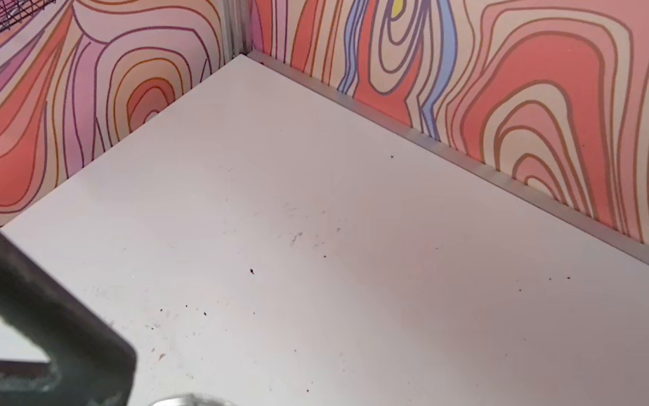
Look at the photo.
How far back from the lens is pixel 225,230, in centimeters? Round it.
The camera is 58 centimeters from pixel 225,230.
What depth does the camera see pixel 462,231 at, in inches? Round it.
I'd say 23 inches.
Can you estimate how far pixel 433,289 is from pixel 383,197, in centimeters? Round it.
13 centimeters
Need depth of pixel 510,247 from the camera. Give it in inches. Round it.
The depth is 23 inches.
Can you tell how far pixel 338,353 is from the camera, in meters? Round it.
The depth is 0.49 meters.
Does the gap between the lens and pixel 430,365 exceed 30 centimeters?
Yes
